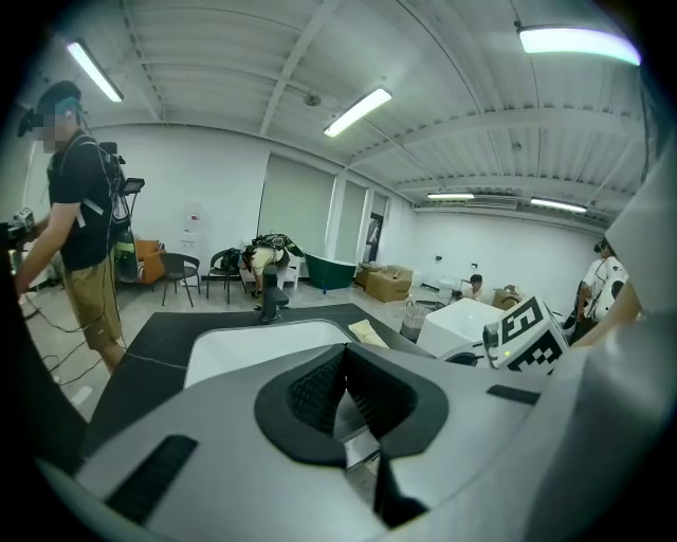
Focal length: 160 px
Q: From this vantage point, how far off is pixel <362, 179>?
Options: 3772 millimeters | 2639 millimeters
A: 3772 millimeters
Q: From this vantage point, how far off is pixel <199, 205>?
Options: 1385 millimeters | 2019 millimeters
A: 2019 millimeters
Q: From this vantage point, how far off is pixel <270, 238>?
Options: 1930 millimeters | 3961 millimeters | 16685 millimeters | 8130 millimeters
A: 1930 millimeters
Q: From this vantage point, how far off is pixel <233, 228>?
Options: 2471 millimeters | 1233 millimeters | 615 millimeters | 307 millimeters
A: 2471 millimeters
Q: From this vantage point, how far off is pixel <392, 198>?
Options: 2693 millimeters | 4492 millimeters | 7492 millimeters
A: 4492 millimeters
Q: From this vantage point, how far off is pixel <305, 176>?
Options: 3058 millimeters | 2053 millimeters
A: 3058 millimeters
